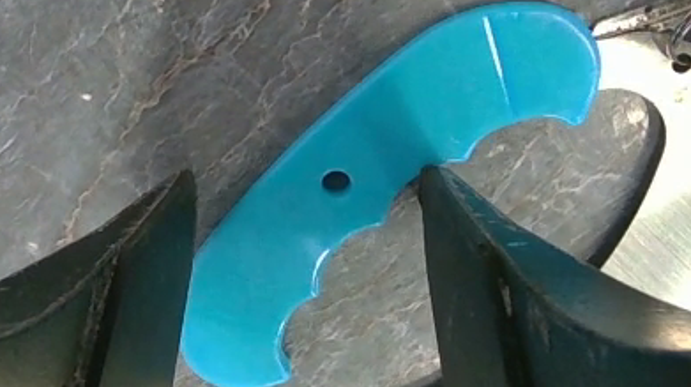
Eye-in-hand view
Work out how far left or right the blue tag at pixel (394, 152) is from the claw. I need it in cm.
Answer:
1.8 cm right
